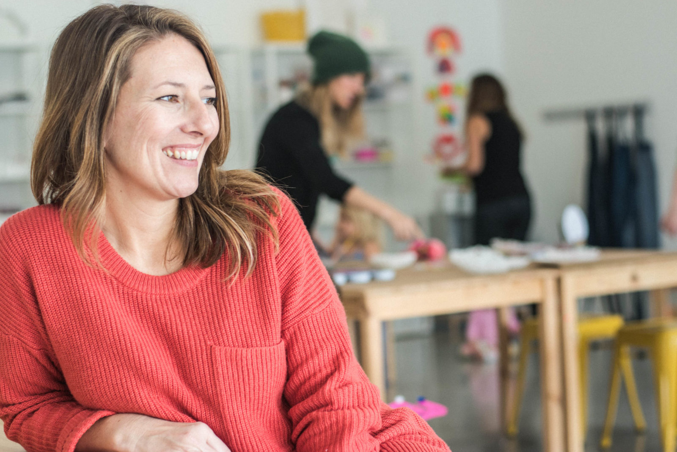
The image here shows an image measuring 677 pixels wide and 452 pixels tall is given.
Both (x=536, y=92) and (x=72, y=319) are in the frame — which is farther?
(x=536, y=92)

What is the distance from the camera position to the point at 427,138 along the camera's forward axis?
5.74 m

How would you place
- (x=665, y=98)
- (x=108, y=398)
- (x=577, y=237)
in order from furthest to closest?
(x=665, y=98) > (x=577, y=237) > (x=108, y=398)

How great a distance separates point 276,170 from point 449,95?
3455mm

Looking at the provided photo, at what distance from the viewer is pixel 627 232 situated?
4.44 metres

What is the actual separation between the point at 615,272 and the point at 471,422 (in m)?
1.04

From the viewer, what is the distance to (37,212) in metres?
1.09

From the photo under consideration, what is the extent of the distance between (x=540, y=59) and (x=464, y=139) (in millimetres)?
1315

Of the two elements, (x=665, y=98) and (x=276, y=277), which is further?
(x=665, y=98)

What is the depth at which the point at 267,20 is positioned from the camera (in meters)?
4.98

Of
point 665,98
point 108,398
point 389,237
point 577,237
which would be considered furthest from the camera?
point 389,237

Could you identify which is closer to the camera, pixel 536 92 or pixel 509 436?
pixel 509 436

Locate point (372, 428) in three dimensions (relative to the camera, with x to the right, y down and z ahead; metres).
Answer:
(0.05, 0.28, 1.02)

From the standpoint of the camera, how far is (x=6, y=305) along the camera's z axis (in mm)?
1033

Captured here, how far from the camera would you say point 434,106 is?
18.9 feet

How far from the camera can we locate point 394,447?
3.33 ft

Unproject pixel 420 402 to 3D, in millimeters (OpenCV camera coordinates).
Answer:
(190, 405, 1673)

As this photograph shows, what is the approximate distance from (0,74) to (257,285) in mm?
3996

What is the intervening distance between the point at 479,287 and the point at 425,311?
8.2 inches

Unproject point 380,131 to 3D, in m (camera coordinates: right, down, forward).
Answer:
(0.32, -0.71, 5.50)

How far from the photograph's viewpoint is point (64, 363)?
103 centimetres

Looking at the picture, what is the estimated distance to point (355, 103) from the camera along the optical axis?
2.78m

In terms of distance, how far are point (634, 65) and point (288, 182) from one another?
3070mm
